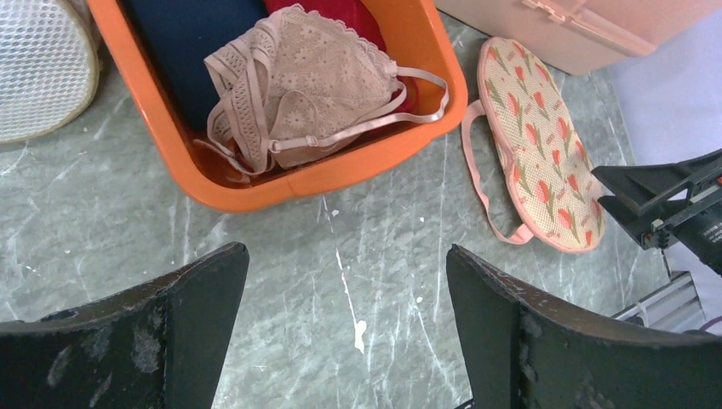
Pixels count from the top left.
Input: What's the forward offset of the blue garment at (184, 27) from the fingertips along the tool axis?
Output: Around 0.226 m forward.
Input: What forward distance along the approach axis separates the fingertips from the orange bin at (409, 21)?
Output: 0.301 m forward.
Input: Identify whether the blue garment at (184, 27) is left or right of the gripper in the image.
Output: It's left for the blue garment at (184, 27).
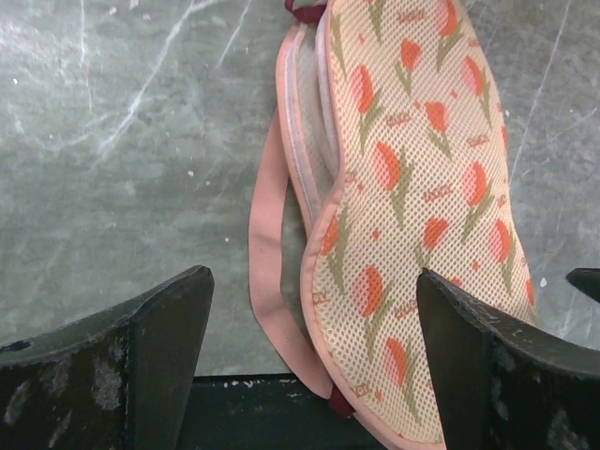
Input: What's the forward offset of the bag at (387, 142) from the fingertips along the tool axis?
Output: Around 0.113 m forward.
Input: Identify whether the bag at (387, 142) is left or right of the gripper in the image.
Output: It's right for the bag at (387, 142).
